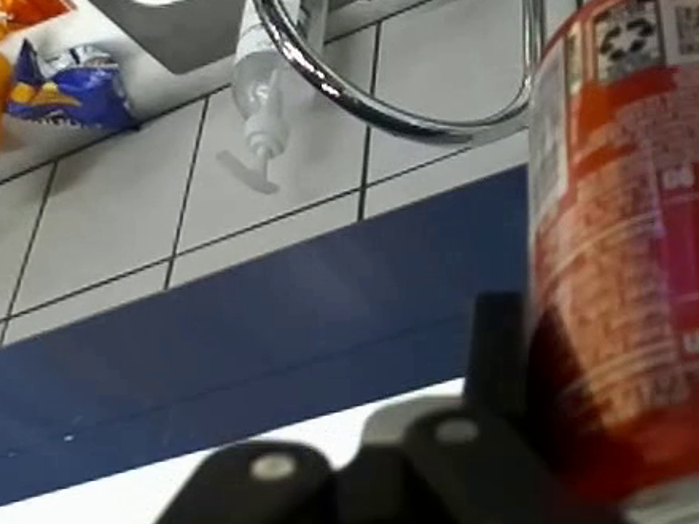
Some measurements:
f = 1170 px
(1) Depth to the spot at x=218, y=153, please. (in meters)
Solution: 1.113
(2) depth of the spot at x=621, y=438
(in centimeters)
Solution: 13.0
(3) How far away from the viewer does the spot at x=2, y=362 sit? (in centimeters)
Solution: 46.8
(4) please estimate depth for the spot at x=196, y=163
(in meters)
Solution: 1.129
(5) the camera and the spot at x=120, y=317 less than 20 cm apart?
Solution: Nope.
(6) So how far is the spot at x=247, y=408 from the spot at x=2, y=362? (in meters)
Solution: 0.139
